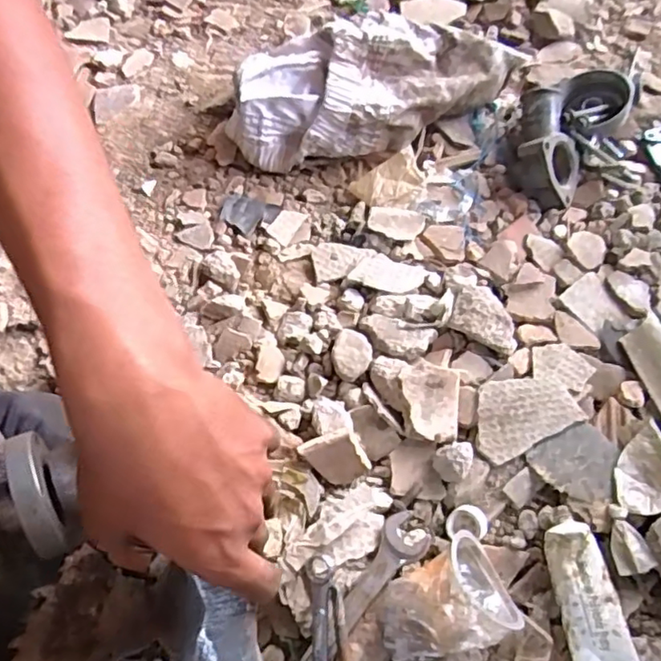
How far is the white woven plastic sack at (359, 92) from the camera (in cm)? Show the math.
Opposite edges: (230, 117), (530, 58)
Physical size ≈ 30.9 cm
Apparent size = √((530 − 230)² + (117 − 58)²) = 306 px
Focal length ≈ 610 px
Distance = focal length × physical size / apparent size = 610 × 30.9 / 306 = 61.6 cm
